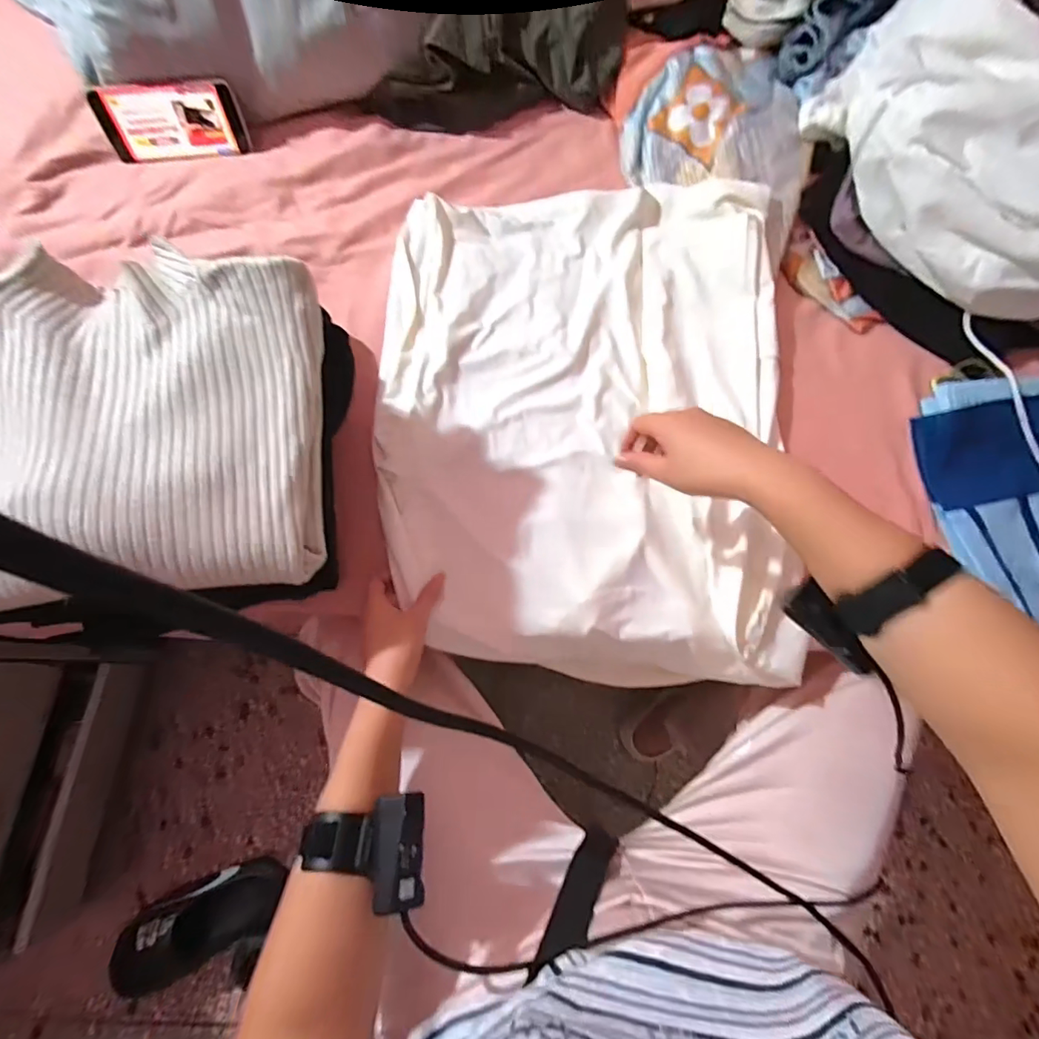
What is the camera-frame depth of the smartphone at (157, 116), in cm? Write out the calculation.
Edges: (99, 124), (241, 113)
Actual span across the line of sight ≈ 18.3 cm
Span in pixels = √((241 − 99)² + (124 − 113)²) = 142 px
Focal length ≈ 500 px
Depth = focal length × actual span / span in pixels = 500 × 18.3 / 142 = 64.4 cm
